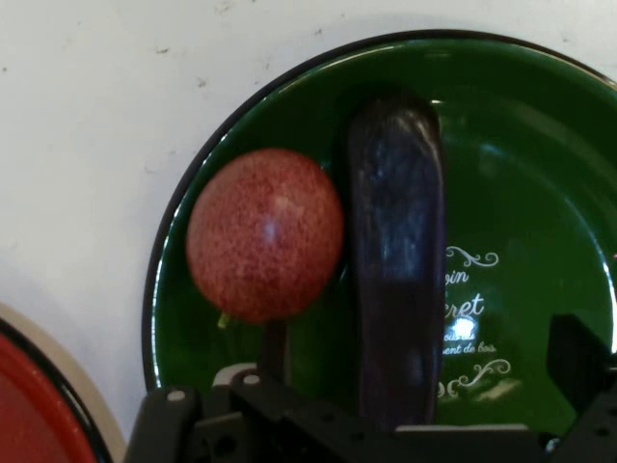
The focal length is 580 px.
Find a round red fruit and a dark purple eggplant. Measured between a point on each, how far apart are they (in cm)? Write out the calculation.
Round red fruit: at (265, 235), depth ≈ 19.7 cm
Dark purple eggplant: at (397, 251), depth ≈ 21.3 cm
Difference in the image plane ≈ 4.8 cm
Depth difference = 21.3 - 19.7 = 1.6 cm
Distance = sqrt(difference in the image plane^2 + depth difference^2) = sqrt(4.8^2 + 1.6^2) = 5.1 cm
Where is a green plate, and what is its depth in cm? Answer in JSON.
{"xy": [540, 144], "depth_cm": 24.8}
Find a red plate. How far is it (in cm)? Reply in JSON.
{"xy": [30, 405], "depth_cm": 24.2}
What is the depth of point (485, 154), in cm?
25.2
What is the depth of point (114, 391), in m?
0.253
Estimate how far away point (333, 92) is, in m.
0.240
